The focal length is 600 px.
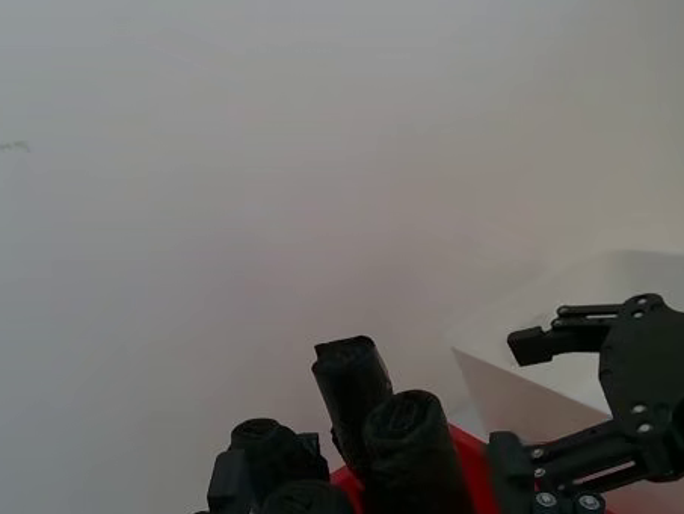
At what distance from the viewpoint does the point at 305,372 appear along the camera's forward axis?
50.0cm

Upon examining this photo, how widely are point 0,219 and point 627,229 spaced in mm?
601

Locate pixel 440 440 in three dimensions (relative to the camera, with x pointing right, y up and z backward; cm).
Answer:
(4.9, -9.1, -29.3)

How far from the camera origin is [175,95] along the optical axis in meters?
0.427

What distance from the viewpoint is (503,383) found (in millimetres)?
404

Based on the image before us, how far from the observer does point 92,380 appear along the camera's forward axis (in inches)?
16.64

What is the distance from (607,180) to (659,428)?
48.2 cm

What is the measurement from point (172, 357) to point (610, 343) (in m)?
0.314

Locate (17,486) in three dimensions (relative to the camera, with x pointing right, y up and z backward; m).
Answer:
(-0.225, -0.158, -0.407)

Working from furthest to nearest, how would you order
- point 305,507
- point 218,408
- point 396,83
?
point 396,83
point 218,408
point 305,507

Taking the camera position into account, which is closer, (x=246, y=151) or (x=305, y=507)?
(x=305, y=507)

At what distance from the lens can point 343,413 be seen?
0.372 m

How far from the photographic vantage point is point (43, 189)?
0.396m

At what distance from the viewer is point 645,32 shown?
630mm

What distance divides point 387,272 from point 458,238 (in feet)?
0.265

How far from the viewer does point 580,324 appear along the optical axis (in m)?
0.289

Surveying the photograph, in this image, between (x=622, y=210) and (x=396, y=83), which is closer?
(x=396, y=83)

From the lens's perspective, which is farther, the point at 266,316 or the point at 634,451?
the point at 266,316

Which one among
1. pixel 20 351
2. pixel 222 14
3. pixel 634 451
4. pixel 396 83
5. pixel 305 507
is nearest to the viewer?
pixel 634 451

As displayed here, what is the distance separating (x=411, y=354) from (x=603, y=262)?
18.8 cm

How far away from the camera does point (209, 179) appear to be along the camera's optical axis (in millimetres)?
445

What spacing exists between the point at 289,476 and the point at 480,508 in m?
0.170

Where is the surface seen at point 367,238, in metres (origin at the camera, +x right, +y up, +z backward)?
(0.022, 0.016, -0.511)
